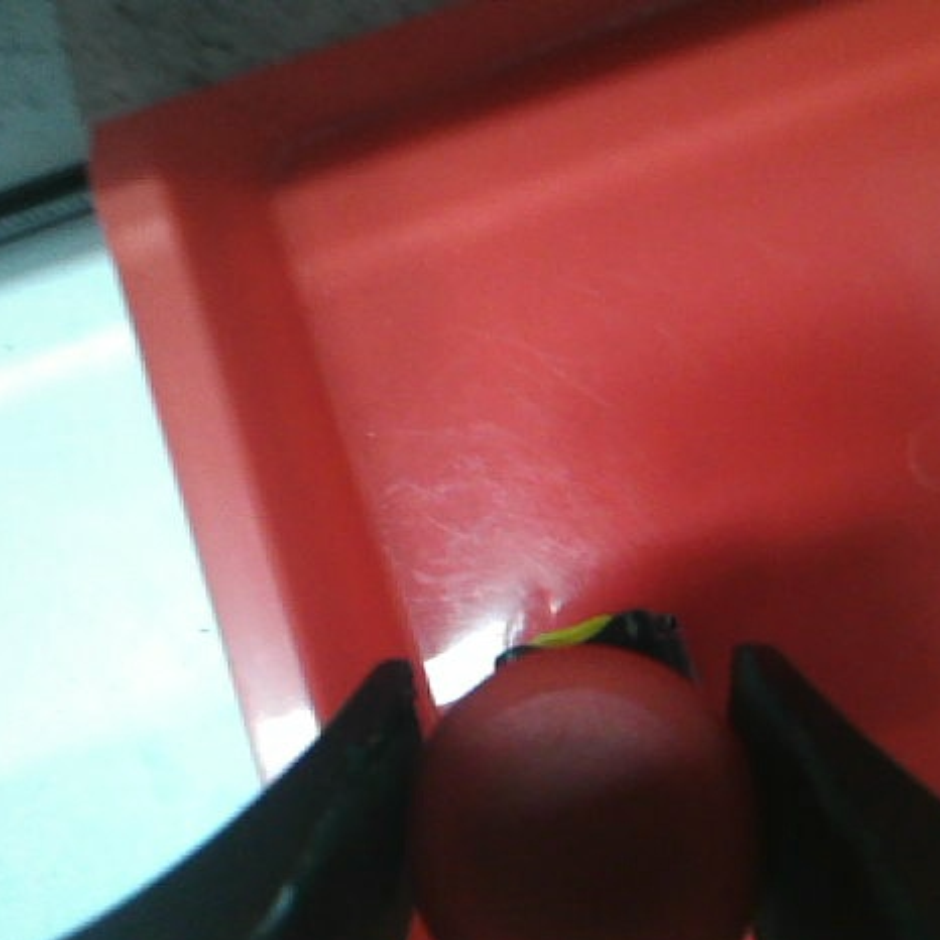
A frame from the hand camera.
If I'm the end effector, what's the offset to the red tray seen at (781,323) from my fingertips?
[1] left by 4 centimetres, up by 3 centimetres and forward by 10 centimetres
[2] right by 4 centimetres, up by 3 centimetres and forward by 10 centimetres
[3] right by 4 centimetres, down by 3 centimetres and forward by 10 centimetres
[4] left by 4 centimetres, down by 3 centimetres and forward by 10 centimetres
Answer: [2]
